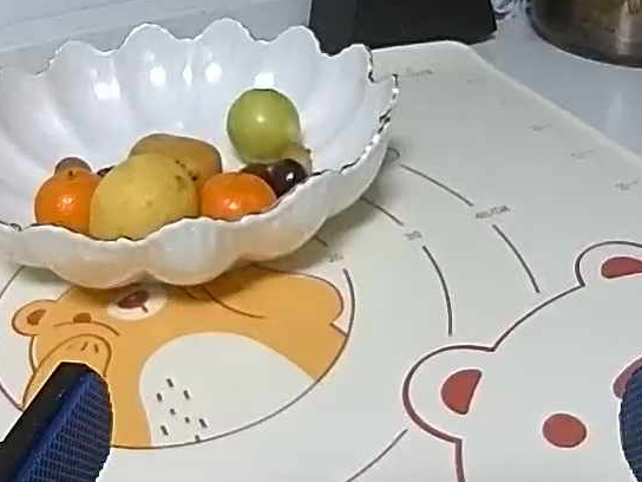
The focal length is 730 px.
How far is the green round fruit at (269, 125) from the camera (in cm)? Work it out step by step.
Real size ≈ 4.7 cm
Opposite edges: (227, 125), (300, 125)
Size in pixels = 300 - 227 = 73 px
Depth = focal length × real size / size in pixels = 730 × 4.7 / 73 = 47.0 cm
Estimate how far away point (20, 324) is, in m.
0.35
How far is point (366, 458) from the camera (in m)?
0.28
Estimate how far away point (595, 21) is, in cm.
66.7
